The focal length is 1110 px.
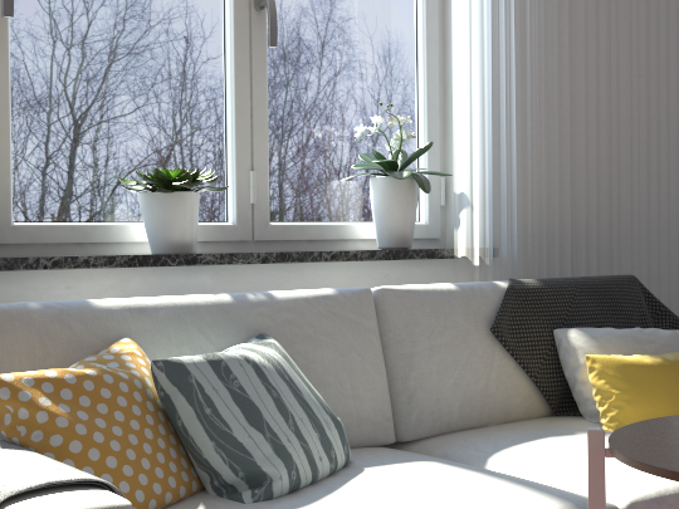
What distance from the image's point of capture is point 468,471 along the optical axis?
2405 mm

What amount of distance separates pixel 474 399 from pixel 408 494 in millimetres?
786

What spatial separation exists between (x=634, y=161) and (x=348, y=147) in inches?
40.8

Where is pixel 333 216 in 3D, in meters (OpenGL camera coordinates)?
(-0.02, 0.12, -3.50)

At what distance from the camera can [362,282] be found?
325 cm

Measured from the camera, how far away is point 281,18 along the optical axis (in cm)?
339

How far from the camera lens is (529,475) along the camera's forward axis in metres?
2.48

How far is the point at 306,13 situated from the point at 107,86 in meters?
0.70

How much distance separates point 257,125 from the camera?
330 centimetres

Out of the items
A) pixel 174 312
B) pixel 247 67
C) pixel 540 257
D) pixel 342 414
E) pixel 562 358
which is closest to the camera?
pixel 174 312

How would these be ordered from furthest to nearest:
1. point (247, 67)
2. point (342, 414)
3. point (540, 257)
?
point (540, 257) → point (247, 67) → point (342, 414)

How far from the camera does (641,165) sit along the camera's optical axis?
386 cm

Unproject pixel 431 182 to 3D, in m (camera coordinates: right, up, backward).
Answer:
(0.31, 0.24, -3.68)

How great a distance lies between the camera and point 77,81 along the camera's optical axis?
3.03 m

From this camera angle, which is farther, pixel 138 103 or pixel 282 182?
pixel 282 182

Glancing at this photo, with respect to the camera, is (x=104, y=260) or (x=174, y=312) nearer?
(x=174, y=312)

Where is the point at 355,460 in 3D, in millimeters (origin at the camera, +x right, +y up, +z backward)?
(37, -467, -2531)

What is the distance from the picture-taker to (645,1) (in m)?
3.84

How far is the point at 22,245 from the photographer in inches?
115

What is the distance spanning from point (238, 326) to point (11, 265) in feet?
1.78

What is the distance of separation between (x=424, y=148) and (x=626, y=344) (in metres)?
0.87

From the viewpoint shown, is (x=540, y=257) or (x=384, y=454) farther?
(x=540, y=257)

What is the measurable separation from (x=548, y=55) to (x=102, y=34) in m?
1.41
